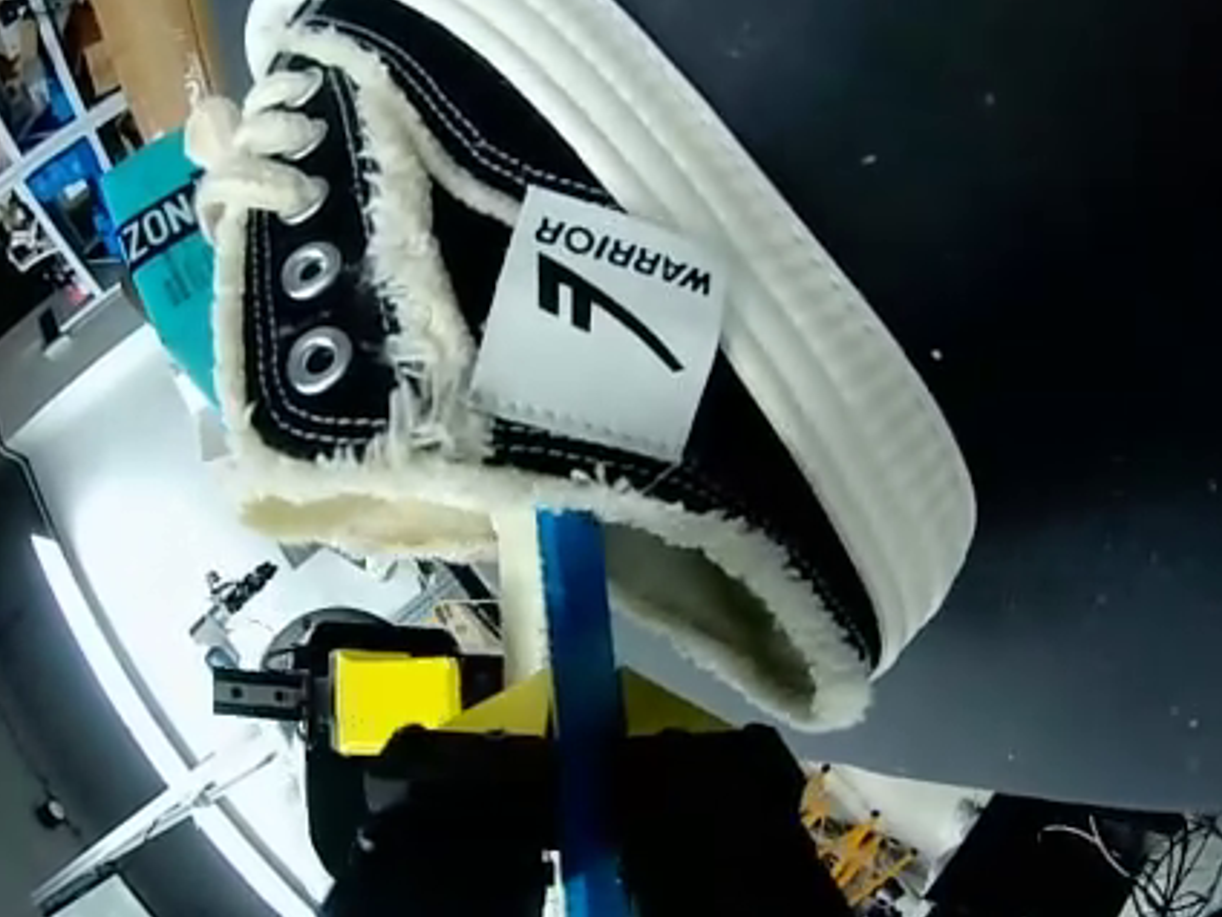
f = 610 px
Give me the depth of the shoe.

About 101 millimetres

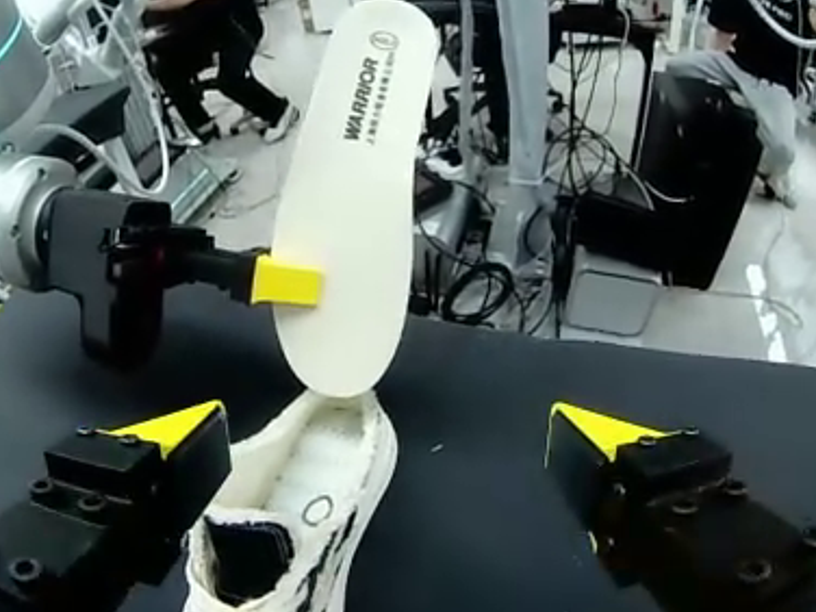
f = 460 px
Give me the depth of the fluffy tongue.

About 177 millimetres

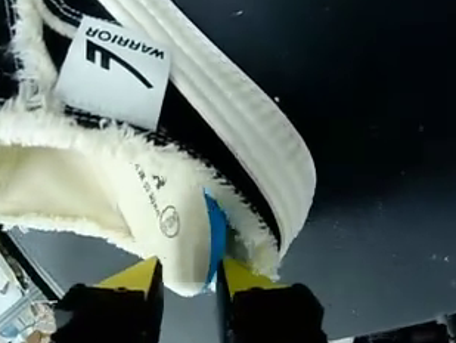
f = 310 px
Give me the depth of the white sewn label.

About 98 millimetres

